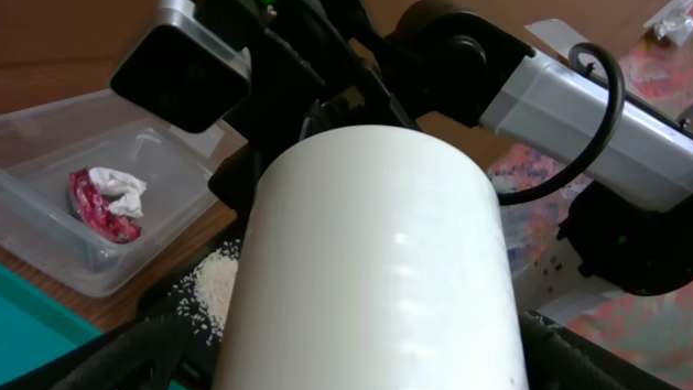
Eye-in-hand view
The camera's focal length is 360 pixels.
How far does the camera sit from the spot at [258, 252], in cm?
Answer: The camera is 8.4 cm from the spot at [258, 252].
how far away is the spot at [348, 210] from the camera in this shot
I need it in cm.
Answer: Its depth is about 7.8 cm.
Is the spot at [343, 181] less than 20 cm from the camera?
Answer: Yes.
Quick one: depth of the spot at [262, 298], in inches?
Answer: I'd estimate 2.9 in.
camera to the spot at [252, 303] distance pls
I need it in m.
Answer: That's 0.075 m.
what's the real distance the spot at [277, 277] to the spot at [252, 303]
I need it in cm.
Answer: The distance is about 0.8 cm.
